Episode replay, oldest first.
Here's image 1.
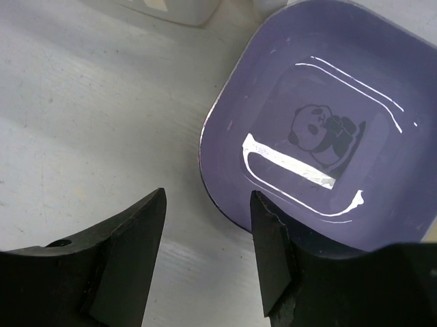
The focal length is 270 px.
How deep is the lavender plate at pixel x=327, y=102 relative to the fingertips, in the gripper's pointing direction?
0.071 m.
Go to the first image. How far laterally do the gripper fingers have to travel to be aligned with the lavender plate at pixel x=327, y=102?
Right 0.082 m.
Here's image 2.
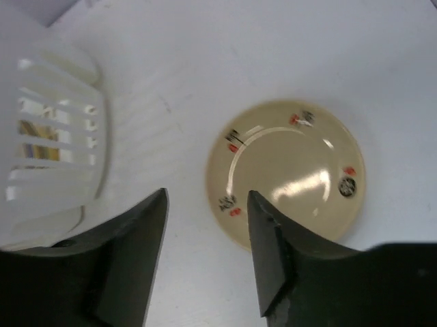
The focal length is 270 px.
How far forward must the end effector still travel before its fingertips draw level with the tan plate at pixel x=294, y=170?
0.090 m.
